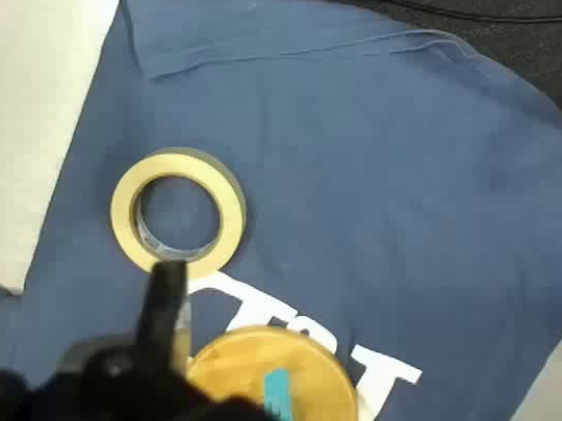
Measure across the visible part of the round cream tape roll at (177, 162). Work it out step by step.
Actual size ≈ 11.5 cm
Edge pixels: (111, 200), (243, 222)
Size in the image = √((243 - 111)² + (222 - 200)²) = 134 px
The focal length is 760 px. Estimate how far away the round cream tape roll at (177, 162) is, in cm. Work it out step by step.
Distance = focal length · actual size / size in the image = 760 · 11.5 / 134 = 65.2 cm
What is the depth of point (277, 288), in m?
0.671
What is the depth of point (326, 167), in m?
0.636
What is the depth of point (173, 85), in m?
0.637
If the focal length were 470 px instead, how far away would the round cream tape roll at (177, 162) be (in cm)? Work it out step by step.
Distance = focal length · actual size / size in the image = 470 · 11.5 / 134 = 40.3 cm
